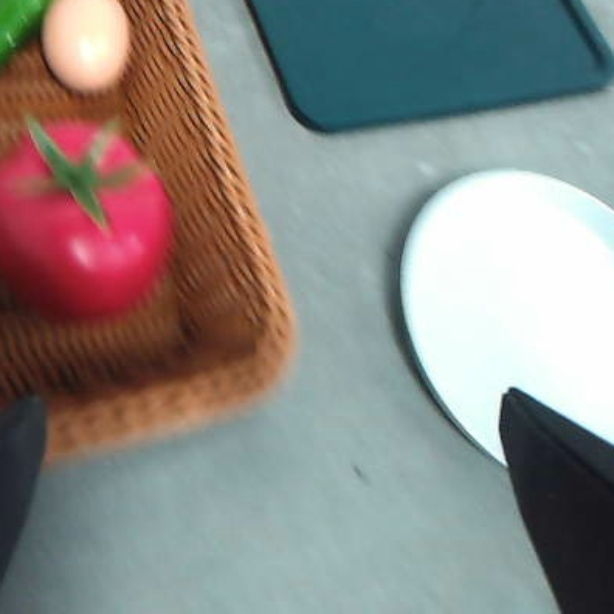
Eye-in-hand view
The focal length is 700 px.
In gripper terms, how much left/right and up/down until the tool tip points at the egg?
Left: 10 centimetres, then up: 4 centimetres

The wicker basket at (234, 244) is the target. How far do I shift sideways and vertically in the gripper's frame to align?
Left: 2 centimetres, then down: 4 centimetres

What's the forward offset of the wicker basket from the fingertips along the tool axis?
19 centimetres

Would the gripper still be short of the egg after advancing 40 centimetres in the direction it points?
Nope

